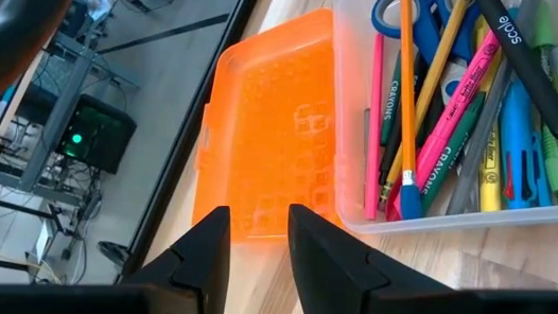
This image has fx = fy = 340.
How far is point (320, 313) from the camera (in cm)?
7.9
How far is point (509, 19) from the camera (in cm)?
18.8
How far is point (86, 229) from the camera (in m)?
2.76
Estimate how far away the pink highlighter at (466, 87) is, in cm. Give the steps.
Actual size ≈ 9.3 cm
Edges: (416, 179), (495, 37)
Size in the image = √((495 - 416)² + (179 - 37)²) = 162 px
Distance from the camera = focal length · actual size / size in the image = 340 · 9.3 / 162 = 19.5 cm
